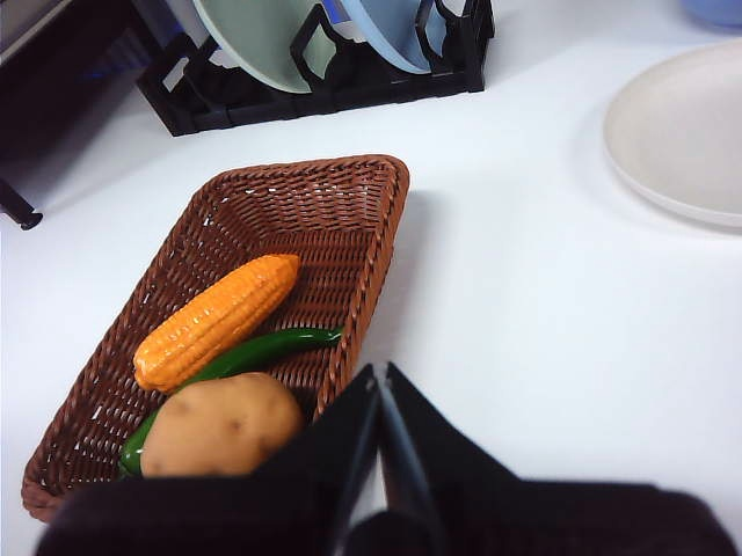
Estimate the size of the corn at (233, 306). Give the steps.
Physical size ≈ 13.7 cm
Opposite edges: (136, 378), (298, 260)
Size in the image = √((298 - 136)² + (378 - 260)²) = 200 px
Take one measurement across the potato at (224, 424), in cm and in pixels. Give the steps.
Physical size ≈ 8.3 cm
Opposite edges: (152, 426), (302, 422)
Size in the image = √((302 - 152)² + (426 - 422)²) = 150 px
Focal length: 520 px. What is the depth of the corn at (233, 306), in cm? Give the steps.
Distance from the camera = focal length · physical size / size in the image = 520 · 13.7 / 200 = 35.6 cm
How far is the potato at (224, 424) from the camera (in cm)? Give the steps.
Distance from the camera = focal length · physical size / size in the image = 520 · 8.3 / 150 = 28.8 cm
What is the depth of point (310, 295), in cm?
41.0
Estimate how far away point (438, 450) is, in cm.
8.8
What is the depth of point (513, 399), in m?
0.323
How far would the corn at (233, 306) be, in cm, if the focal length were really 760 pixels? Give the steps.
Distance from the camera = focal length · physical size / size in the image = 760 · 13.7 / 200 = 52.1 cm
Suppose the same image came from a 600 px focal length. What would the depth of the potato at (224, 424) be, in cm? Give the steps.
Distance from the camera = focal length · physical size / size in the image = 600 · 8.3 / 150 = 33.2 cm
